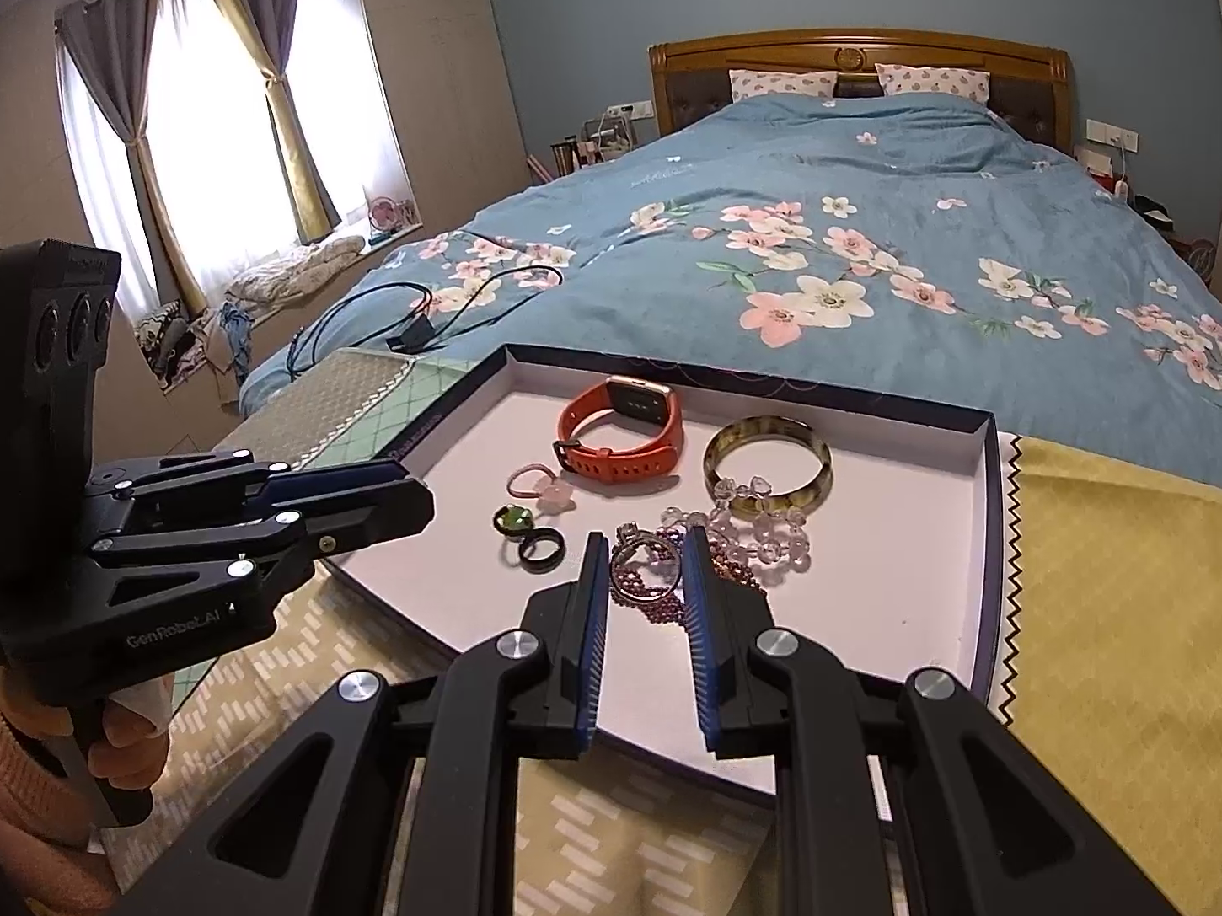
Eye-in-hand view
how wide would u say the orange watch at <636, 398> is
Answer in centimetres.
6.9 centimetres.
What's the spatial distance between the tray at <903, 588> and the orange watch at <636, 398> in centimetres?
16.9 centimetres.
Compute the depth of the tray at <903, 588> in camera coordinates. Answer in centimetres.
18.0 centimetres.
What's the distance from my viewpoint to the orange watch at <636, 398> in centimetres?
28.4 centimetres.
